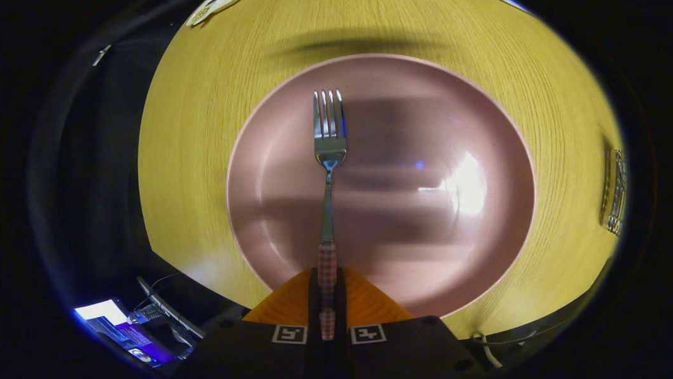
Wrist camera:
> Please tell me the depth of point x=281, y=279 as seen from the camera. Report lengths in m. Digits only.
0.154
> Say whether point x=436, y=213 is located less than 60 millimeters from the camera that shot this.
no
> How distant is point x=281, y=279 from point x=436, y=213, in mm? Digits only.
135
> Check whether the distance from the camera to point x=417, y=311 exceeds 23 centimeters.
no
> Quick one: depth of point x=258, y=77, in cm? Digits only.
16.7
